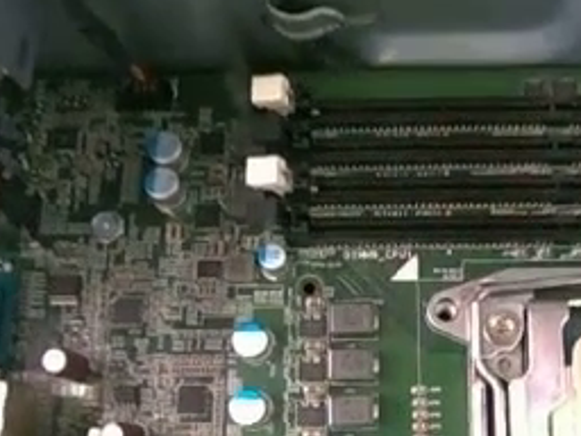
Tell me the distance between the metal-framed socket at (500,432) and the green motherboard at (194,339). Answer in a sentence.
The metal-framed socket at (500,432) and the green motherboard at (194,339) sit about 74 millimeters from each other.
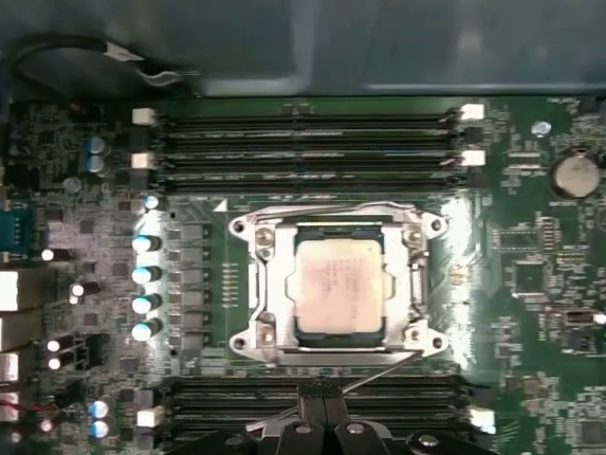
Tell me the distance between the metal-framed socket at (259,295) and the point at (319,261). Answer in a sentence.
The metal-framed socket at (259,295) and the point at (319,261) sit about 32 millimeters from each other.
